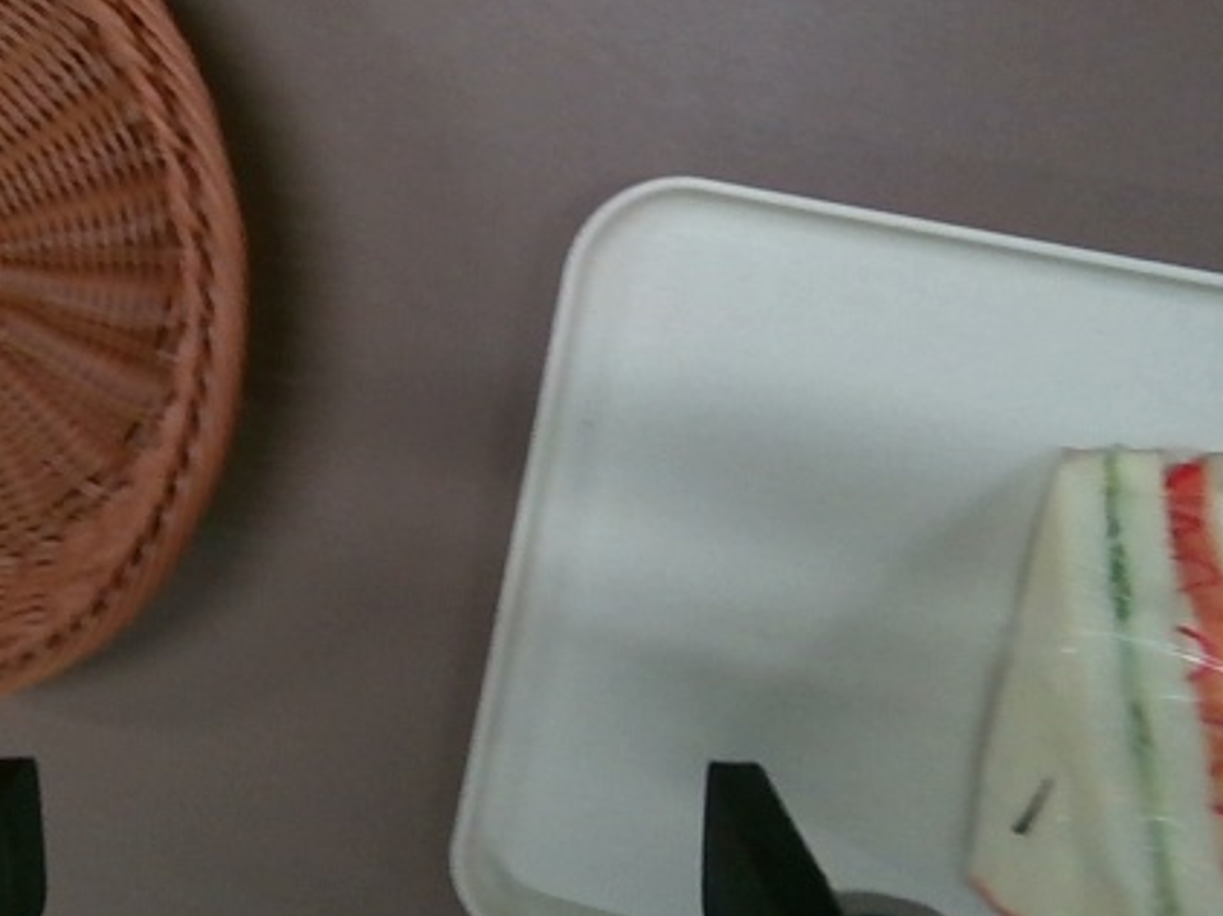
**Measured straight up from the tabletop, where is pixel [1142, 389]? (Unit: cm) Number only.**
0.0

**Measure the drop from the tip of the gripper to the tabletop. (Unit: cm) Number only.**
20.5

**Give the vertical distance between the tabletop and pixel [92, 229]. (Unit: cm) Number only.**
1.5

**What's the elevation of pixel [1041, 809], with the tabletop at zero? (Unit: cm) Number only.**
4.1

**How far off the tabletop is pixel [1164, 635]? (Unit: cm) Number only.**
4.4

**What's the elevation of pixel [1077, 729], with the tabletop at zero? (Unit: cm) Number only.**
5.3

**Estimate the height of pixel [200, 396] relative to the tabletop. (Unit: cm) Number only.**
5.6

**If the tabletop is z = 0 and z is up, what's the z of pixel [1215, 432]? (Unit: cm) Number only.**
0.0

